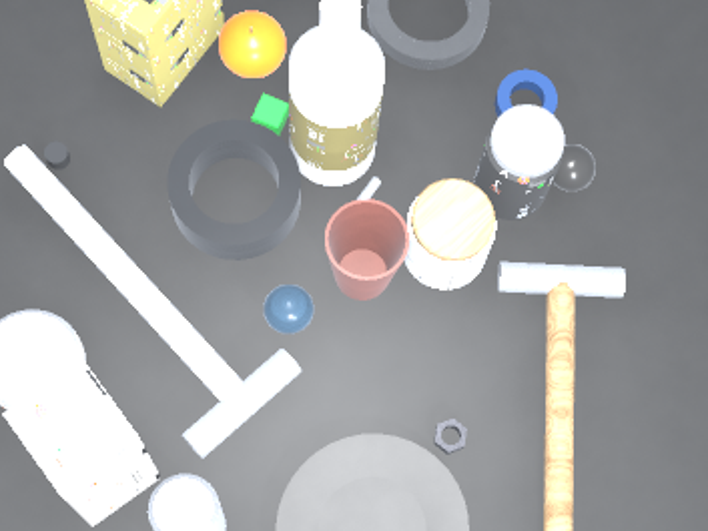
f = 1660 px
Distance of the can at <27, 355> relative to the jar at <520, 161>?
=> 0.44 metres
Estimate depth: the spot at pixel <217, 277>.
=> 1.45 metres
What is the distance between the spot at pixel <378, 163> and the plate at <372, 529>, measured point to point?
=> 0.33 metres
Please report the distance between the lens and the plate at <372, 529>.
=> 1.40 metres
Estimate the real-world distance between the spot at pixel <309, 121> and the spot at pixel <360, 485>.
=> 0.31 metres
